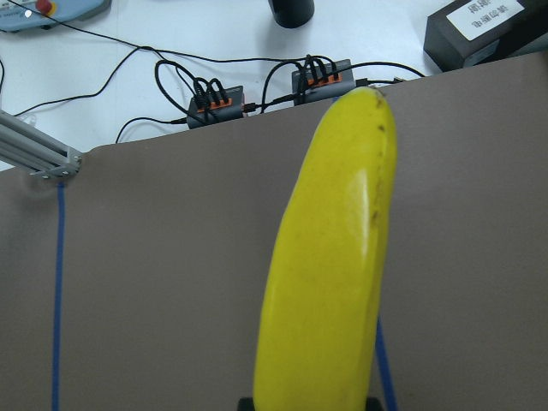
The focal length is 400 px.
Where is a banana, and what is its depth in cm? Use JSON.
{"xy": [322, 294], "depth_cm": 11.7}
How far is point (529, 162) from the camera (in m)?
0.417
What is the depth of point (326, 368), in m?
0.113
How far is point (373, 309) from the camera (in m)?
0.116
